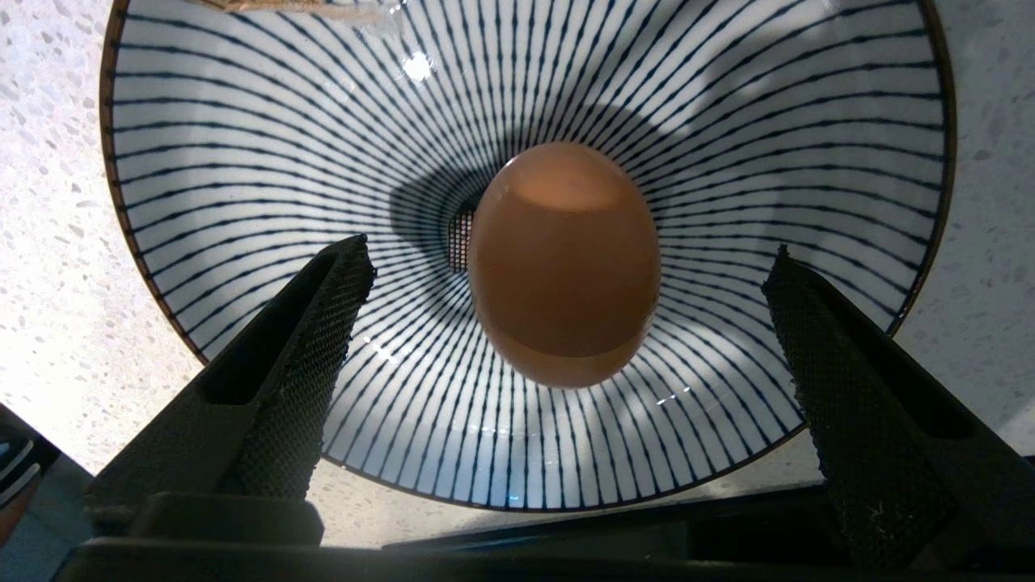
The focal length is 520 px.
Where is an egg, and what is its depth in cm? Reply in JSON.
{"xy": [563, 263], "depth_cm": 10.3}
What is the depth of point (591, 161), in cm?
10.2
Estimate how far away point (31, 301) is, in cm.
17.8
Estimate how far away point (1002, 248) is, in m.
0.143
